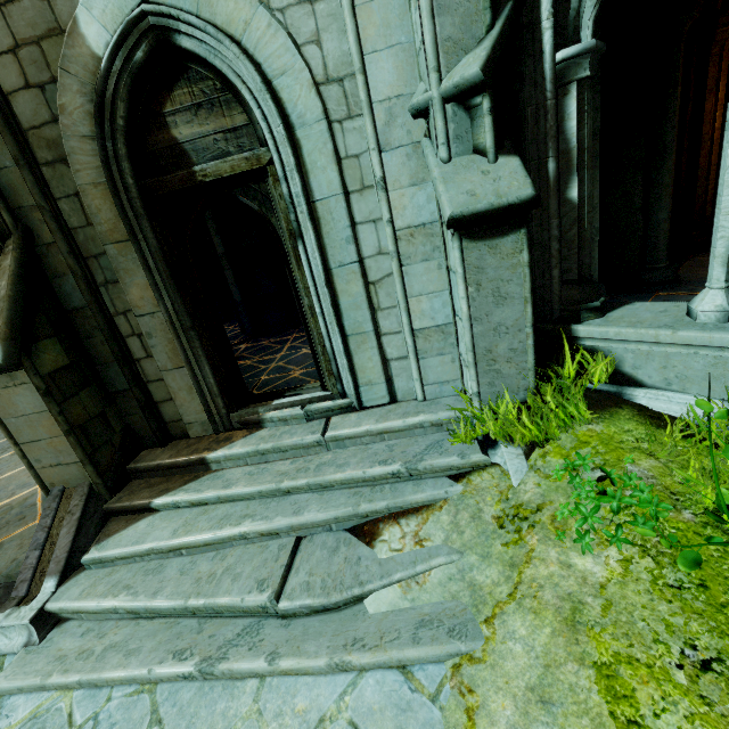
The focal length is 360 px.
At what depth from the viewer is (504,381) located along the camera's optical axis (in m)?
3.36

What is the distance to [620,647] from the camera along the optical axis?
1952mm

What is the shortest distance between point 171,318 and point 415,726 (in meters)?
4.00

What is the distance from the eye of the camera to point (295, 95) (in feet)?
10.5

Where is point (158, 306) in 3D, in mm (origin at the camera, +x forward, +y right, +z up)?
(3955, -2231, 624)

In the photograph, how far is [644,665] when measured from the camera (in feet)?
6.09

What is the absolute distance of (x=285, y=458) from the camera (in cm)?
407

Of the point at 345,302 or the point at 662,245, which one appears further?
the point at 662,245

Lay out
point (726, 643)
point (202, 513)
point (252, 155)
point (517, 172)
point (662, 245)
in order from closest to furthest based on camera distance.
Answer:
1. point (726, 643)
2. point (517, 172)
3. point (252, 155)
4. point (202, 513)
5. point (662, 245)

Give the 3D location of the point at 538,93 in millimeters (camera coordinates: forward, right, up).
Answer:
(2994, 1427, 2222)

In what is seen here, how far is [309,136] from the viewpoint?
3.30 metres

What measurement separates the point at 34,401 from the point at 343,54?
4325 millimetres

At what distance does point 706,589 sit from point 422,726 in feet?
5.90

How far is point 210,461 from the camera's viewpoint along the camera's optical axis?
13.6ft

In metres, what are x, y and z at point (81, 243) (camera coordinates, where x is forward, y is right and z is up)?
(3.77, -2.93, 1.25)

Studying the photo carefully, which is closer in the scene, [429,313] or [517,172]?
[517,172]

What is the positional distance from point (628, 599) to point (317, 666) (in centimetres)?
201

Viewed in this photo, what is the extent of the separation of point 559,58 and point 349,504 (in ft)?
13.3

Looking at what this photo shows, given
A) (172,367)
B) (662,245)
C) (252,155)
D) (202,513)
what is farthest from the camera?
(662,245)

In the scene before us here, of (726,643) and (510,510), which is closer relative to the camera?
(726,643)

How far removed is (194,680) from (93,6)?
5.36m

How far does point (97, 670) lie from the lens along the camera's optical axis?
278cm

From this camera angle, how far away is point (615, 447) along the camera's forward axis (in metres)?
2.88
